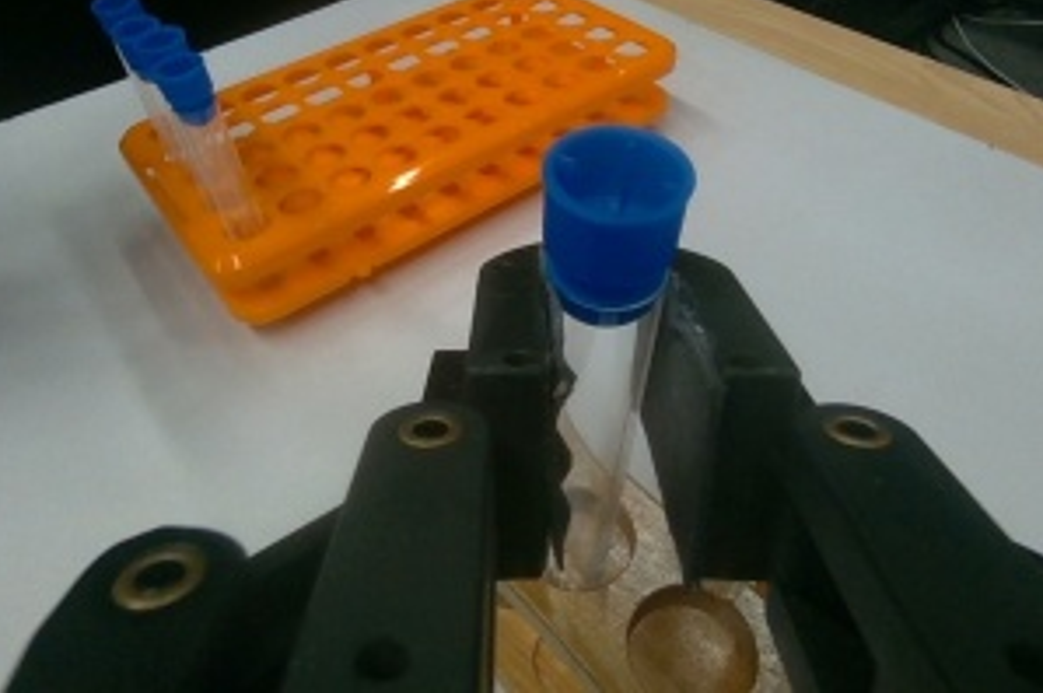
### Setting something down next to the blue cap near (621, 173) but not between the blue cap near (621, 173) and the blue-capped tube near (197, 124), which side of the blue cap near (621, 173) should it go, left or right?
Right

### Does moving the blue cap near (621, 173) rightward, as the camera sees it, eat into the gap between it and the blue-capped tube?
No

